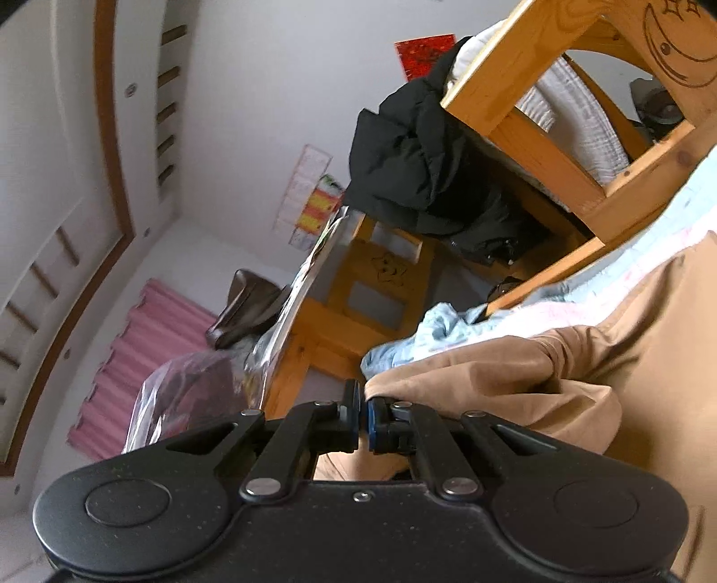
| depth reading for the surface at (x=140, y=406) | 0.5 meters |
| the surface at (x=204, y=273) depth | 2.9 meters |
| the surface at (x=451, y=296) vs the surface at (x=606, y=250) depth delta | 0.6 meters |
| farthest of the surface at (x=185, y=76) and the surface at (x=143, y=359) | the surface at (x=143, y=359) |
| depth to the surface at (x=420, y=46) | 1.4 meters |
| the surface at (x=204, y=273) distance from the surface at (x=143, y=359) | 1.0 meters |
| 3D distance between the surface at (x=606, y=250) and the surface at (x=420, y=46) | 1.7 meters |
